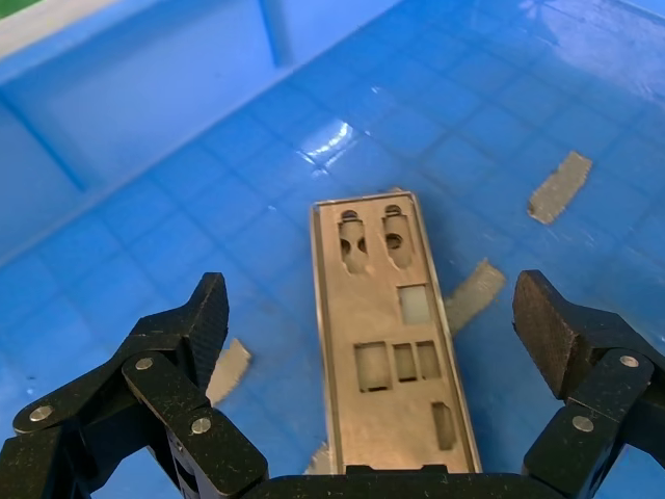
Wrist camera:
[request] what is distance of the top plate @ (x=397, y=344) to the camera
Reply in plain English.
[reply] Estimated at 0.161 m.
[request] Depth to the spot at (x=488, y=361), please. Reply in plain English.
[reply] 0.168 m from the camera.
[request] At what distance from the camera does the spot at (x=302, y=467) appear? Reply in plain English.
[reply] The spot at (x=302, y=467) sits about 0.152 m away.
[request] Tell me which of the spot at (x=510, y=64) and the spot at (x=572, y=165) sits nearer to the lens. Reply in plain English.
[reply] The spot at (x=572, y=165), it seems.
[request] Please tell me the depth of the spot at (x=214, y=229) as seen from the camera. Reply in plain English.
[reply] 0.204 m or so.
[request] What is the depth value of the spot at (x=90, y=35)? Reply in plain English.
[reply] Depth: 0.175 m.
[request] Give the depth of the spot at (x=123, y=122) relative to the camera. Reply in plain English.
[reply] 0.203 m, roughly.
